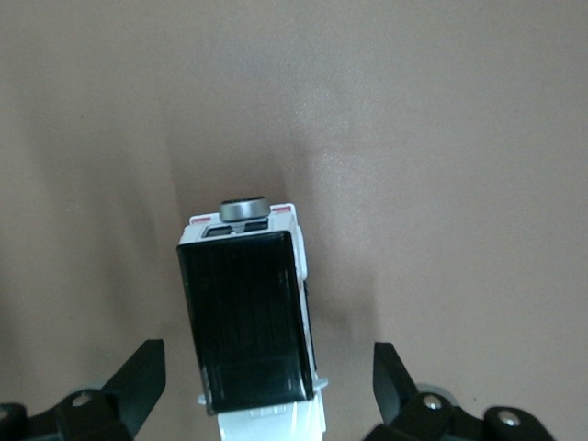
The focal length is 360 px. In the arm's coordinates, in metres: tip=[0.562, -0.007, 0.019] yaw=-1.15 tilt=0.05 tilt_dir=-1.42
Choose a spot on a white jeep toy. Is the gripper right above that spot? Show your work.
White jeep toy: pixel (243, 311)
Where the gripper would land: (272, 351)
Gap right in the image ≈ -0.009 m
Gap up in the image ≈ 0.033 m
Image right, in the arm's axes = (cos(yaw), sin(yaw)) = (cos(-1.15), sin(-1.15)) = (0.408, -0.913)
Image up, in the arm's axes = (-sin(yaw), cos(yaw)) = (0.913, 0.408)
Move = gap right × image right + gap up × image up = -0.009 × (0.408, -0.913) + 0.033 × (0.913, 0.408) = (0.026, 0.022) m
New position = tip + move = (0.562, -0.007) + (0.026, 0.022) = (0.588, 0.015) m
Distance to move = √(0.026² + 0.022²) = 0.034 m
Lined up (within 0.02 m)? 0.034 ≥ 0.02, so no
